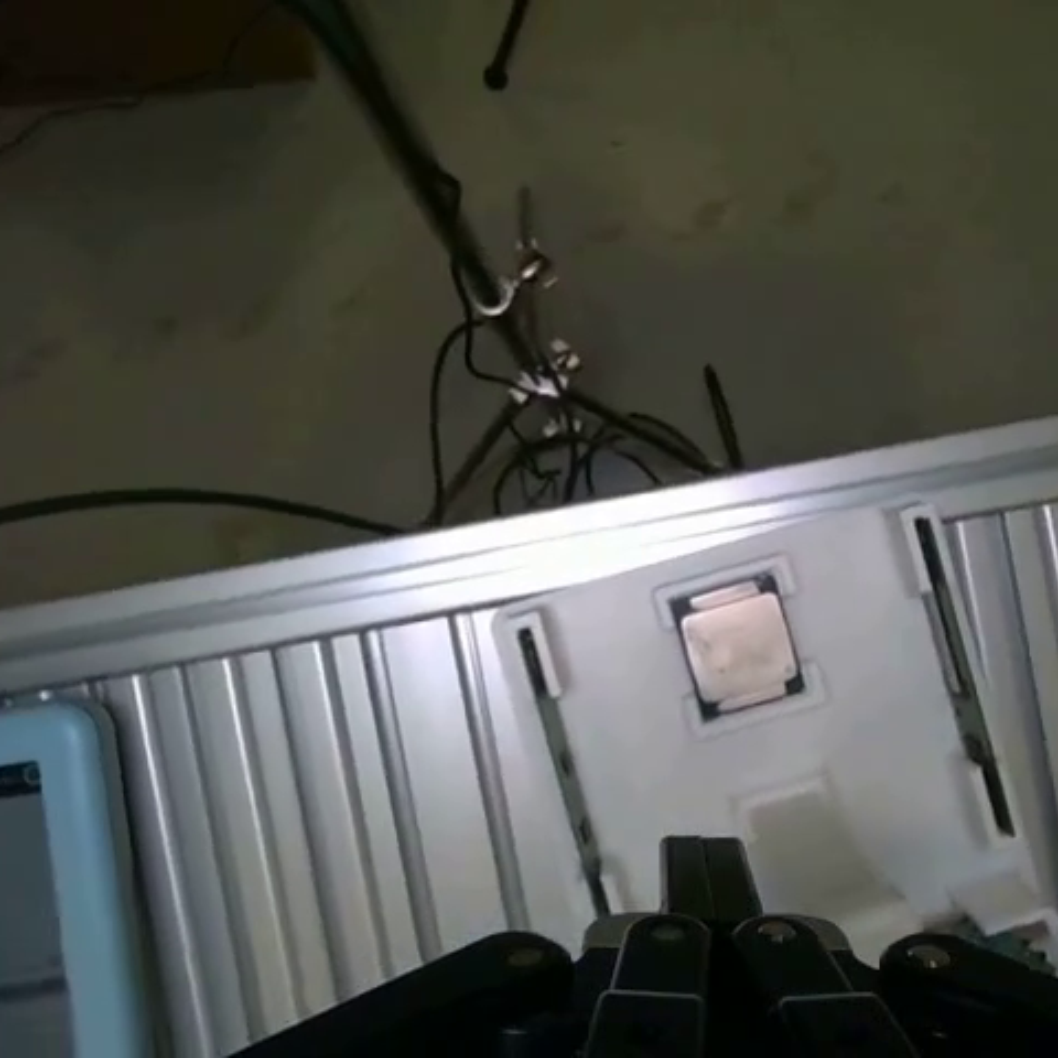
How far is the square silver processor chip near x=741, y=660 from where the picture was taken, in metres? From the lens, the square silver processor chip near x=741, y=660 is about 0.358 metres away.
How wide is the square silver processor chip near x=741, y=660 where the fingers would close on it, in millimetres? Side to side, the width of the square silver processor chip near x=741, y=660 is about 43 millimetres.
